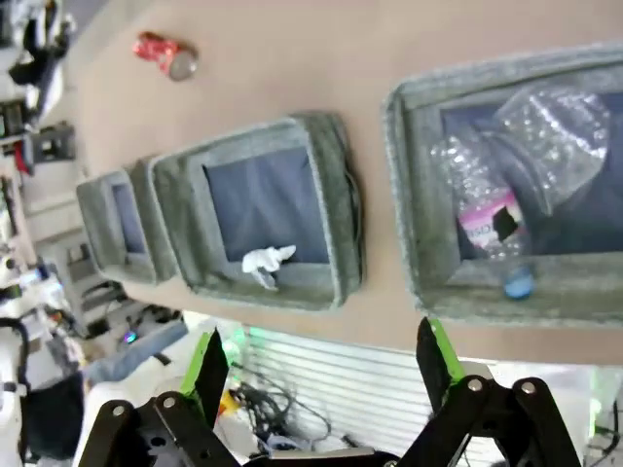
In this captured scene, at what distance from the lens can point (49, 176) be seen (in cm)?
307.1

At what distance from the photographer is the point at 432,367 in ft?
0.381

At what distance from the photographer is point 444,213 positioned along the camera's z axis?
1.159 ft

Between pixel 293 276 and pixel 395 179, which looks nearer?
pixel 395 179

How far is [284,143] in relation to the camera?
1.421 ft

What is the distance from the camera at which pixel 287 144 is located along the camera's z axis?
0.431 meters

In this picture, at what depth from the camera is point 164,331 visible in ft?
7.975

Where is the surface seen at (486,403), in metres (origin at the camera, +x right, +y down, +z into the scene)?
(0.051, 0.047, 0.087)

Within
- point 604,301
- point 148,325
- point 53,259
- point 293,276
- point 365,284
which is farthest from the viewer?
point 148,325

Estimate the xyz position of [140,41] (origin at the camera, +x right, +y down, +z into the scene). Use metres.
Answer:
(-0.271, -0.325, 0.468)

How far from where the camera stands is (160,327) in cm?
248.6

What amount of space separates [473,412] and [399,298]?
0.350 meters

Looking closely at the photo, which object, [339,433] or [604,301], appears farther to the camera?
[339,433]

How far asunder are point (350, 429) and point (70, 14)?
1815 millimetres

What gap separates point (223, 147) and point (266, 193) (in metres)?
0.094

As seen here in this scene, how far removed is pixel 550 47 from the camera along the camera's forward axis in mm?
243

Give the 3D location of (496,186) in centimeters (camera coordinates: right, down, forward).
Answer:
(16.5, -4.9, 28.1)

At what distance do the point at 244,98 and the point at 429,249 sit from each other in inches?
12.16

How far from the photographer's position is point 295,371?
0.800m

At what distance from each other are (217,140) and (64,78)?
144.4cm

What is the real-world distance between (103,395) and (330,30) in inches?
31.08

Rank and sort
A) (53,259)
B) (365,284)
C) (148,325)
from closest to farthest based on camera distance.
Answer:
(365,284) → (53,259) → (148,325)
